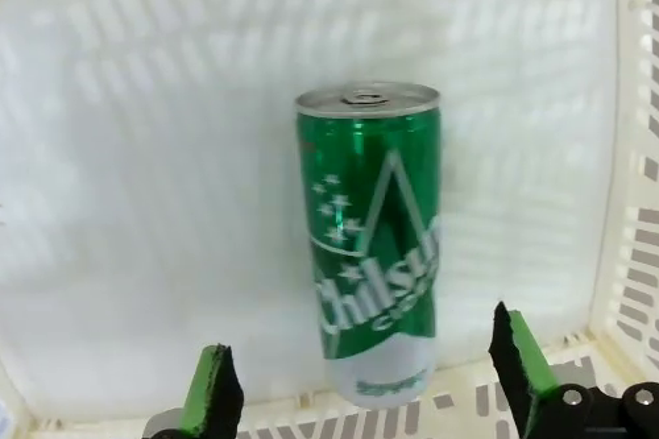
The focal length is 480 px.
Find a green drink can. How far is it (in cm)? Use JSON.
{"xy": [373, 239], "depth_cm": 17.0}
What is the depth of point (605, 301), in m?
0.242
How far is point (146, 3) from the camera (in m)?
0.164
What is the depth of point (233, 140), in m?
0.193
